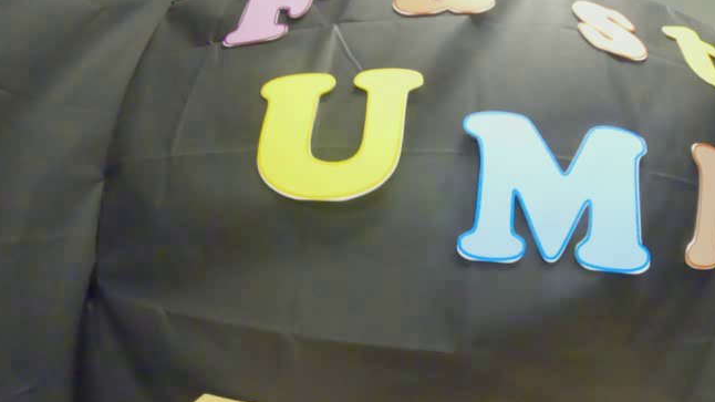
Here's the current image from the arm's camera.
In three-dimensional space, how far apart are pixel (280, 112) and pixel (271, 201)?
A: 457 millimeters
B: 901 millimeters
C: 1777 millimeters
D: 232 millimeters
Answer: D
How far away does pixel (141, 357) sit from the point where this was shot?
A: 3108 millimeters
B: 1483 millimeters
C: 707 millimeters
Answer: C
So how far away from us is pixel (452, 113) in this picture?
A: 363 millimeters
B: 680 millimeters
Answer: B
